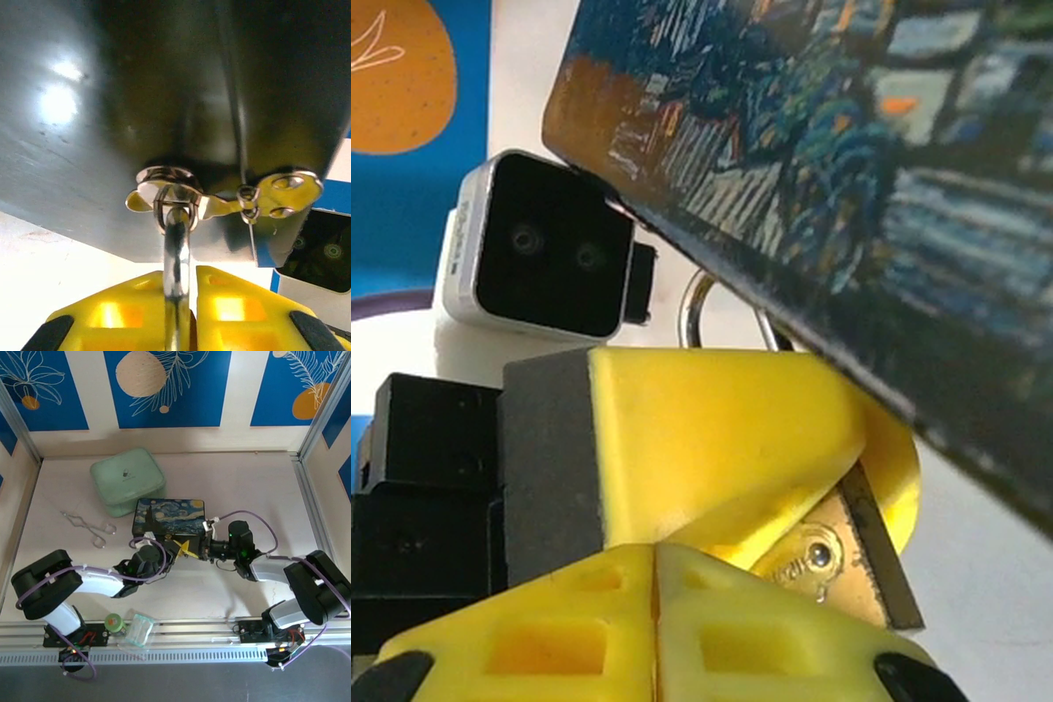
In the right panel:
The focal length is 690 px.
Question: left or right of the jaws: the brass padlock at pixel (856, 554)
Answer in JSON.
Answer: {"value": "right"}

